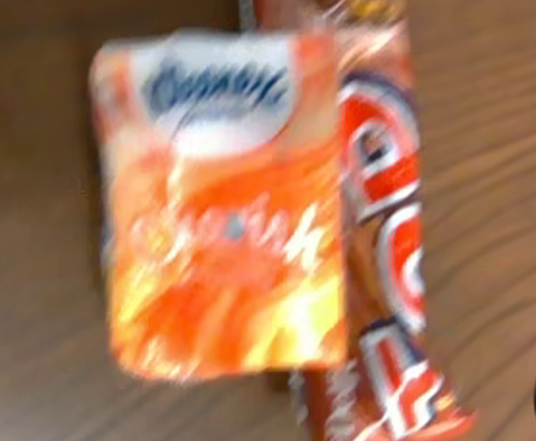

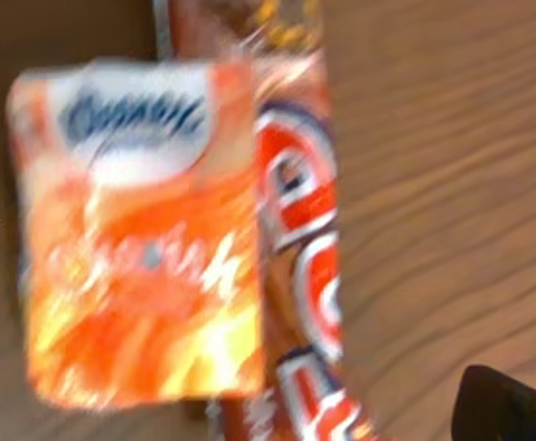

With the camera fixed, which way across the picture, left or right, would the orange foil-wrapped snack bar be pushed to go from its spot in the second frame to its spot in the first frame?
right
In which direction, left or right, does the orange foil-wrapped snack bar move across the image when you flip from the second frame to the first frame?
right
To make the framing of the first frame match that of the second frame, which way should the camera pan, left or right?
right
